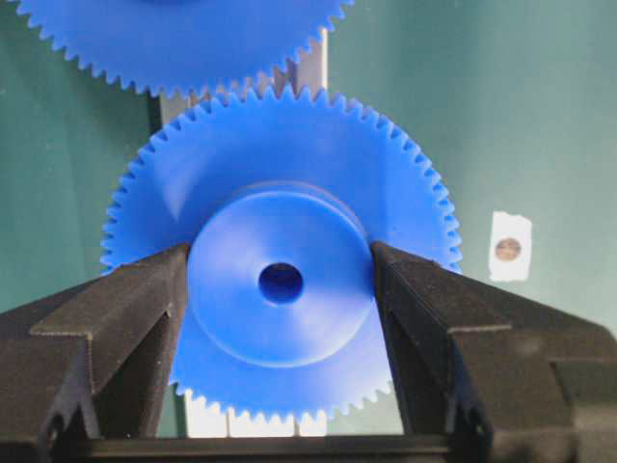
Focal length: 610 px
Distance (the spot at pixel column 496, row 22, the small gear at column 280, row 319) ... 0.16 m
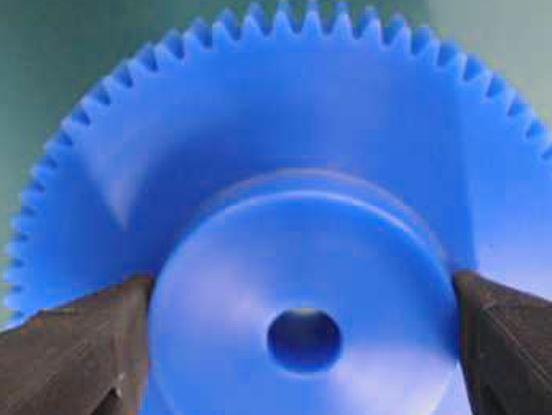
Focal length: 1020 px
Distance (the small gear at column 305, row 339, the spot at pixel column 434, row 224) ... 0.03 m
